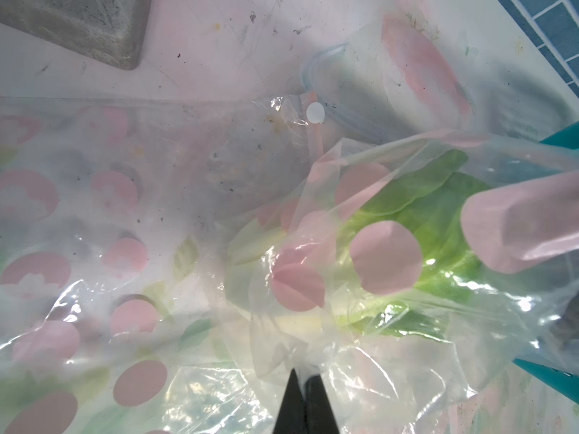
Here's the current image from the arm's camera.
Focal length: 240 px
Question: Find the distance between the spot at (435, 62) and the spot at (21, 44).
1. 19 centimetres
2. 10 centimetres
3. 38 centimetres
4. 5 centimetres
Answer: 3. 38 centimetres

Question: Find which of the spot at (49, 357) and the spot at (435, 62) lies farther from the camera.
1. the spot at (49, 357)
2. the spot at (435, 62)
Answer: 2. the spot at (435, 62)

Question: Can you measure the spot at (49, 357) to the spot at (218, 318)?
1. 7 centimetres
2. 4 centimetres
3. 15 centimetres
4. 10 centimetres
Answer: 4. 10 centimetres

Question: How far is the spot at (157, 57) from where the picture was taken?
1. 19 centimetres
2. 13 centimetres
Answer: 1. 19 centimetres

Question: Check: the spot at (253, 186) nearer than 50 centimetres to camera?
1. No
2. Yes
Answer: 2. Yes

